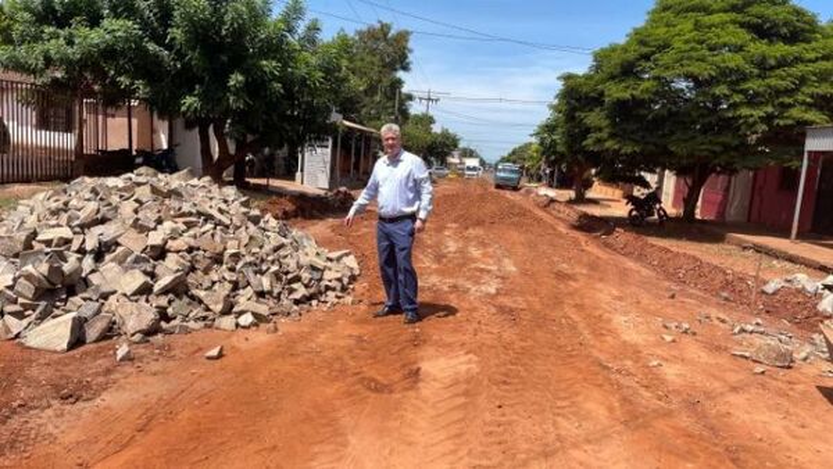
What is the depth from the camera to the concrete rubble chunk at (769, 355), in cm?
636.3
